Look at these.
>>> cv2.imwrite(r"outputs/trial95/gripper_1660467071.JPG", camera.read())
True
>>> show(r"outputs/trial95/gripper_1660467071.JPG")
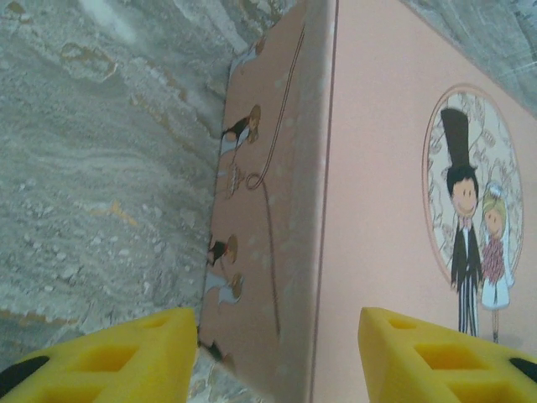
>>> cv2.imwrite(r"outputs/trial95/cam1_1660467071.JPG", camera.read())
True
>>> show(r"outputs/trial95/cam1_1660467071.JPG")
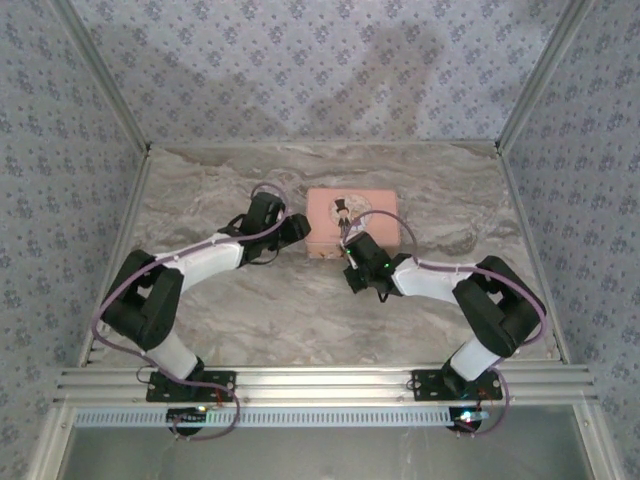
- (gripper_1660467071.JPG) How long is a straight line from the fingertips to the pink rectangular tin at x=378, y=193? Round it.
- 6 cm
